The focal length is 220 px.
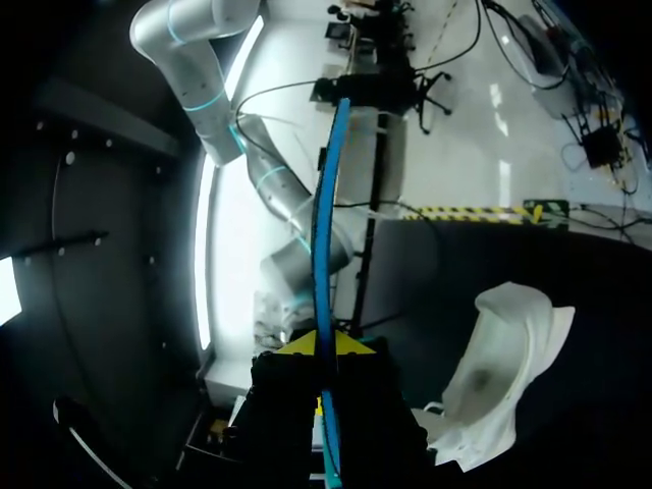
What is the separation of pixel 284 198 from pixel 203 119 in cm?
25.2

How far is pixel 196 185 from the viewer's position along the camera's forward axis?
2380mm

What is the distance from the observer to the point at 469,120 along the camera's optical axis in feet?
3.598

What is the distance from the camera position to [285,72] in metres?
2.575

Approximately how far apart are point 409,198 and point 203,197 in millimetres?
2565

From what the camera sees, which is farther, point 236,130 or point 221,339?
point 221,339

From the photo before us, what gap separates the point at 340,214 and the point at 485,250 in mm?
2905

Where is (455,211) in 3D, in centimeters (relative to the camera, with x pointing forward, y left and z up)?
(135.9, -94.6, 28.4)

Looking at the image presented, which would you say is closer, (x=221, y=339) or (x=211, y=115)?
(x=211, y=115)

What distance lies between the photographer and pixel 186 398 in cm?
241.7

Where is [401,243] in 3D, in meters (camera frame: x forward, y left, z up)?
(0.568, -0.207, 0.017)

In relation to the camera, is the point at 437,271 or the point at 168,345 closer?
the point at 437,271

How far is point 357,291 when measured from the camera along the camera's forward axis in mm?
3270

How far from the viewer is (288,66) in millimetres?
2553

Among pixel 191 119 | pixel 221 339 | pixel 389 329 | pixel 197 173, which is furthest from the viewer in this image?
pixel 221 339

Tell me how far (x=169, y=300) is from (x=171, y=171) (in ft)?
6.610

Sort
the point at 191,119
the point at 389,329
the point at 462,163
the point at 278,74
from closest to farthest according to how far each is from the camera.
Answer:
the point at 191,119
the point at 389,329
the point at 462,163
the point at 278,74

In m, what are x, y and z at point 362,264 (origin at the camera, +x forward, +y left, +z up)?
(3.207, -0.533, -0.215)

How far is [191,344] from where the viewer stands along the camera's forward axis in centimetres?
302.7

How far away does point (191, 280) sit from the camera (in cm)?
249.6

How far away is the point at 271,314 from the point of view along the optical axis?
2959 mm

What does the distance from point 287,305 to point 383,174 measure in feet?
9.994

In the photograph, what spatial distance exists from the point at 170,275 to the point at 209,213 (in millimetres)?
1192
